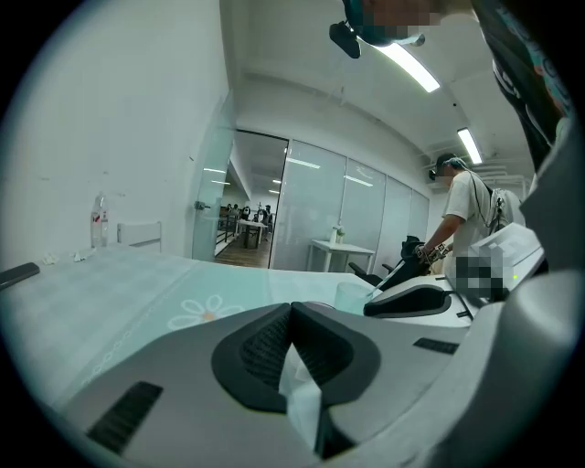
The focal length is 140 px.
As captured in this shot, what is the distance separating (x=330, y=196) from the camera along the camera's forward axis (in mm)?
2272

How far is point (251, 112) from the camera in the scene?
1.779m

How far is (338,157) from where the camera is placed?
2236 mm

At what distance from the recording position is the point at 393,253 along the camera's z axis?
9.278 ft

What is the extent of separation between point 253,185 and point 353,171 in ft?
7.942

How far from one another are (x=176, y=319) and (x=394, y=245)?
372.2 cm

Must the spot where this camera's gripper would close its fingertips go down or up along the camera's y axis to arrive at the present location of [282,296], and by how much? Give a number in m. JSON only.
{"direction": "down", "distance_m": 0.128}

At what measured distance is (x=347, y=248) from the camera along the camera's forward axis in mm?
1852

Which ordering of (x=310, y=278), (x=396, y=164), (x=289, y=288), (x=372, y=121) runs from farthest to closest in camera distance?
(x=396, y=164), (x=372, y=121), (x=310, y=278), (x=289, y=288)

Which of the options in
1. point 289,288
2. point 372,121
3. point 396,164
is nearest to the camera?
point 289,288

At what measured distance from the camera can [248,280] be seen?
1.394 feet

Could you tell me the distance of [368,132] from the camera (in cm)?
233.8

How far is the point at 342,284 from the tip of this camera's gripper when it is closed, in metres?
0.199

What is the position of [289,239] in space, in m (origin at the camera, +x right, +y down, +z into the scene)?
(-0.040, 0.123, 2.159)

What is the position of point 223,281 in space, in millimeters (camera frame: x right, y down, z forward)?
(-208, 149, 381)

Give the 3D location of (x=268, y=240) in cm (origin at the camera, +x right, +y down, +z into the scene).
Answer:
(-63.7, 23.6, 368.2)

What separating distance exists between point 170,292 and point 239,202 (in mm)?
3509

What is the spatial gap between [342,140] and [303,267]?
242.9cm

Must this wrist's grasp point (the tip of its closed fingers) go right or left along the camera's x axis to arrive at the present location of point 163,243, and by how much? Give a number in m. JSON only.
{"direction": "left", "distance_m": 0.911}

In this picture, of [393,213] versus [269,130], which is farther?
[393,213]

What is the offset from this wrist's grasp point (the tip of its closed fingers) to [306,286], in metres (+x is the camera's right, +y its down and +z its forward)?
(0.043, 0.134, 0.342)

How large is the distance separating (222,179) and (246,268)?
5.463 ft

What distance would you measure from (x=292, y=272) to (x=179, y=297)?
0.409 meters

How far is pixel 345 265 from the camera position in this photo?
2.399m

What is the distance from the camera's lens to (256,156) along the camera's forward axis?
105.64 inches

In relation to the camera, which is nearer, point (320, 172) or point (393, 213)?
point (320, 172)

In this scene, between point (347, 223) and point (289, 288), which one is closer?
point (289, 288)
